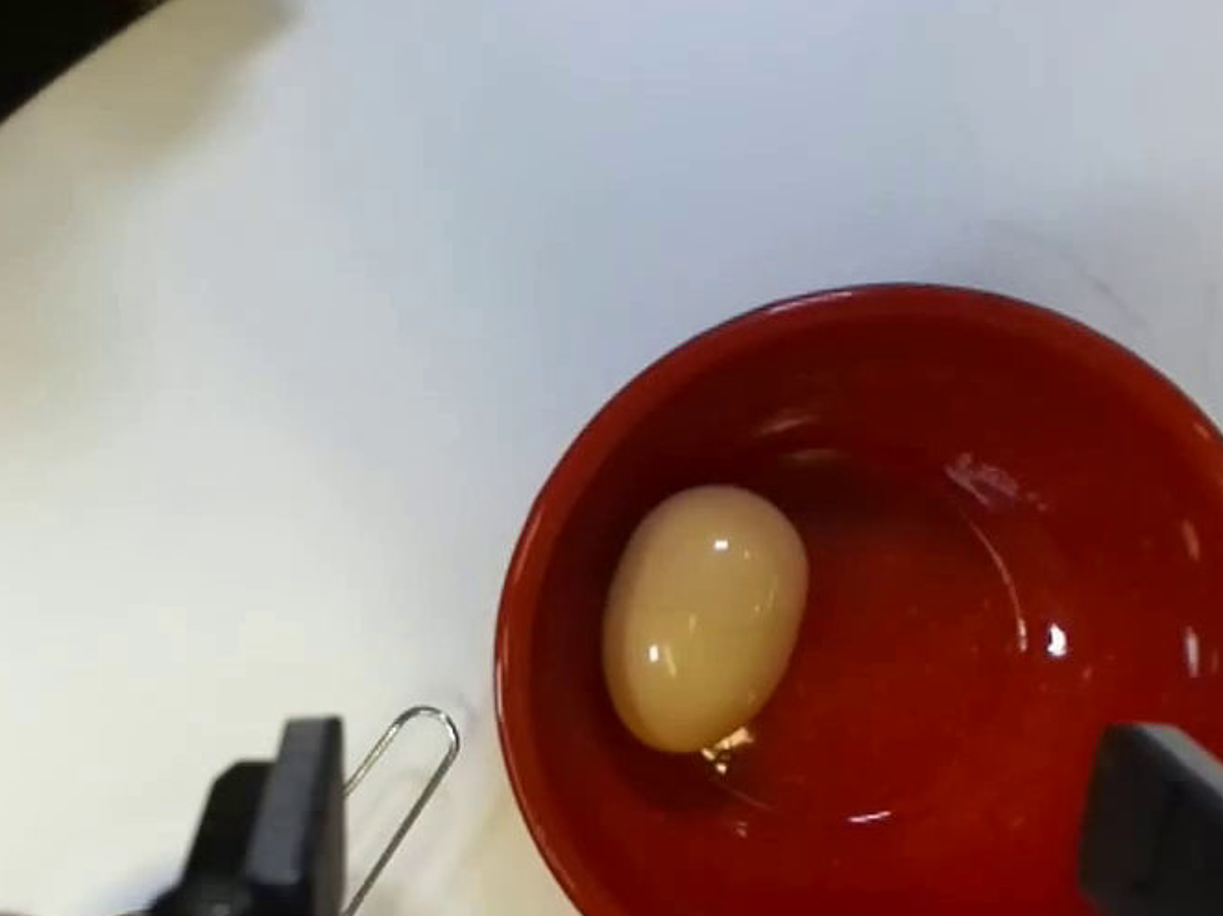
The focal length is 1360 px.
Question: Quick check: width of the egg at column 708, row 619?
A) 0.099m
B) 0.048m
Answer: B) 0.048m

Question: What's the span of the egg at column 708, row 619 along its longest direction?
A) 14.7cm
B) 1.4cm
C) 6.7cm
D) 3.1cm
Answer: C) 6.7cm

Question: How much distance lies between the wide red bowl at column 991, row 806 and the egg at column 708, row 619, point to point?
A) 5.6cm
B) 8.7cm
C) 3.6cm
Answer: B) 8.7cm

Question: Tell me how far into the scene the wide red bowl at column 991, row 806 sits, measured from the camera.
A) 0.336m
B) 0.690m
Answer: A) 0.336m

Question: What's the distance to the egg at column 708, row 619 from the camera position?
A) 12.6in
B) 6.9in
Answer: A) 12.6in

